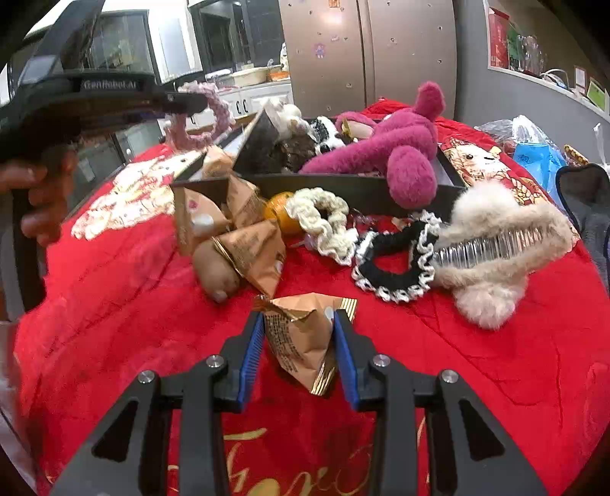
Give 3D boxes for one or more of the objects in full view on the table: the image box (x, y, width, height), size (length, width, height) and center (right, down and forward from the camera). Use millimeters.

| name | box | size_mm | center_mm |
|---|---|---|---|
| black white scrunchie | [352, 211, 89, 92] | [59, 52, 39] | [62, 2, 150] |
| brown egg-shaped object | [192, 240, 49, 63] | [40, 25, 25] | [-65, 20, 160] |

